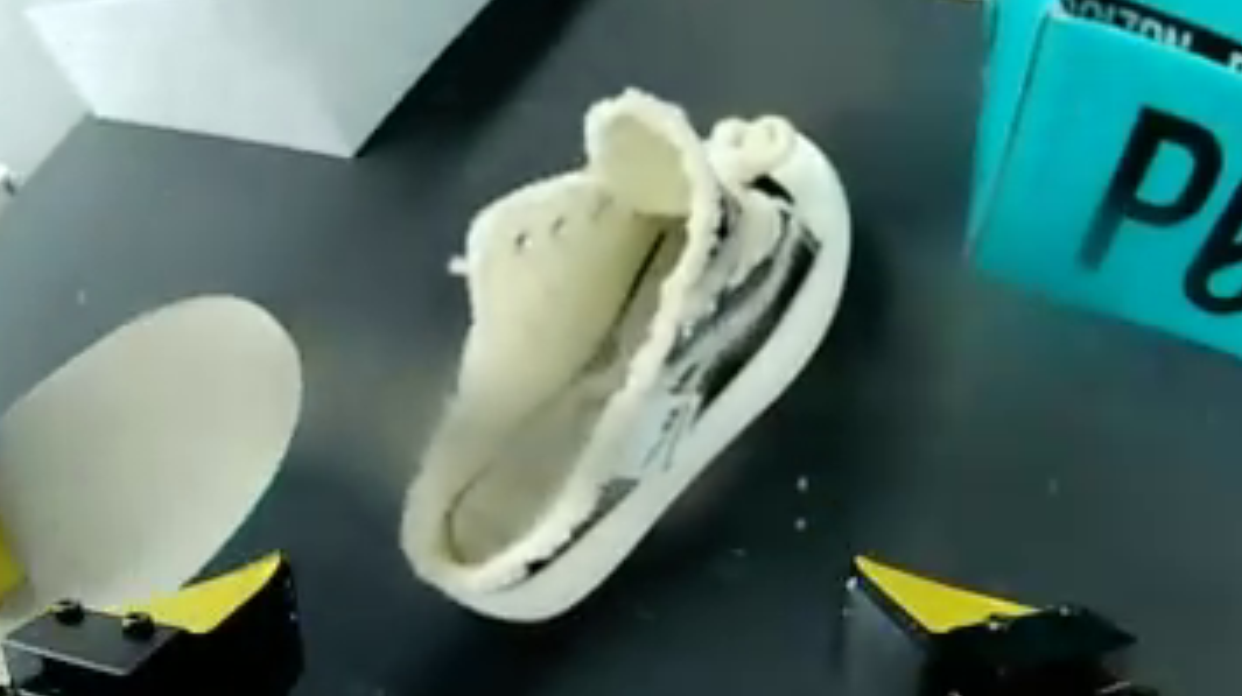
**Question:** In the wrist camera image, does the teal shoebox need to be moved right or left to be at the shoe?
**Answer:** left

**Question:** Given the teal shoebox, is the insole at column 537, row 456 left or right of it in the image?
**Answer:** left

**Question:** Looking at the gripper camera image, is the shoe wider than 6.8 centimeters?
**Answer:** Yes.

